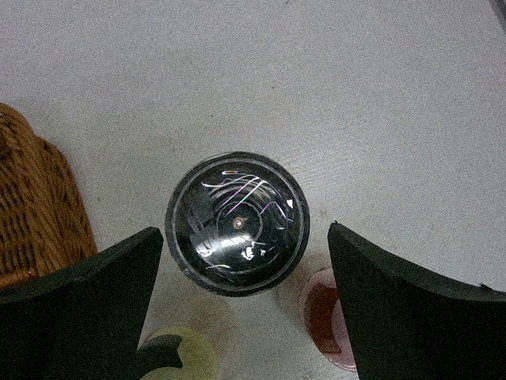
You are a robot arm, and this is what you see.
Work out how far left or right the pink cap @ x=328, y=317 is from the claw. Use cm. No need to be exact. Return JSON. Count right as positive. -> {"right_cm": 4}
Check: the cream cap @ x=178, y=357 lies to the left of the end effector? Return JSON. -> {"result": true}
